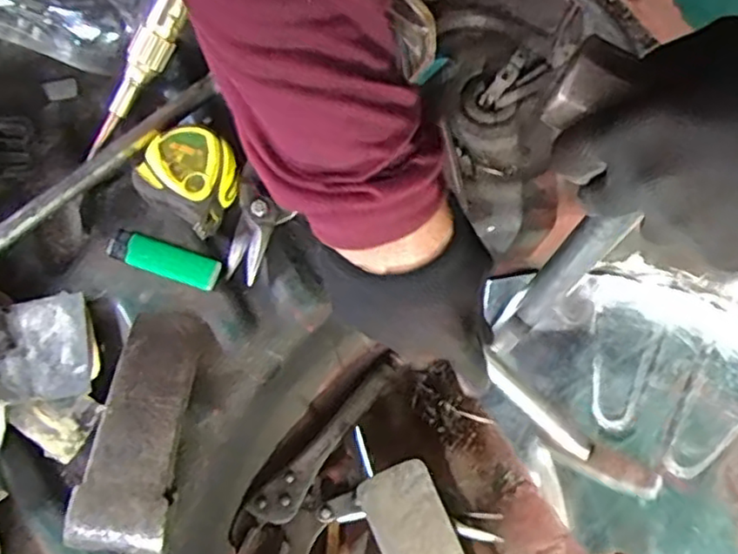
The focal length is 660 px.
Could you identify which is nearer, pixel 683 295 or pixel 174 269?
pixel 174 269

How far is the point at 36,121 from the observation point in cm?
51.4

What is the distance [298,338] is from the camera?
49.4 centimetres

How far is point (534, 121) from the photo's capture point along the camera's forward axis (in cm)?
53.0

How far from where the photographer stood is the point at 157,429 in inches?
16.82

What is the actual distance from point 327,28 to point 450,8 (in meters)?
0.304

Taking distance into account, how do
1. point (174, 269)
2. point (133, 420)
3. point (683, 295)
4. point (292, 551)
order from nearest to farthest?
point (133, 420), point (174, 269), point (292, 551), point (683, 295)

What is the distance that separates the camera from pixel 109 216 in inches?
19.93

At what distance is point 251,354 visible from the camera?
479 mm

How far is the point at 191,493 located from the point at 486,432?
0.892 feet

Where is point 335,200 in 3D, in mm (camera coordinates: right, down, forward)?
(-17, -39, 335)

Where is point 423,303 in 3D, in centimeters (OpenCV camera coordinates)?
(3.1, 1.5, 37.4)

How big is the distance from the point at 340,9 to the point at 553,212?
0.282m

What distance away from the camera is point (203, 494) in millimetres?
467

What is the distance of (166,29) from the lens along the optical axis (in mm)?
461

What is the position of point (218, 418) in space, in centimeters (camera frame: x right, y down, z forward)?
(-10.6, 9.9, 46.4)

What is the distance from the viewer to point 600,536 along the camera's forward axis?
21.69 inches

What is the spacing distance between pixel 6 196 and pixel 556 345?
478 mm

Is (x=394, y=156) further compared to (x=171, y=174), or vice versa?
(x=171, y=174)

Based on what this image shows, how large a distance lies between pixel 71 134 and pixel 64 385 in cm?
20.4

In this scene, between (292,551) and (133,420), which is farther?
(292,551)

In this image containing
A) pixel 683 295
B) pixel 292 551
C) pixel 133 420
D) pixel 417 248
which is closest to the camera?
pixel 417 248

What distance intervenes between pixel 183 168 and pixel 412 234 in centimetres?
19.8
